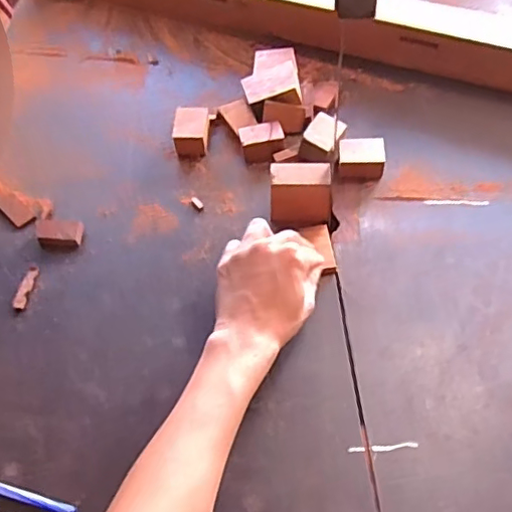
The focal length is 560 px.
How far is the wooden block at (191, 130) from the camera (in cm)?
65.8
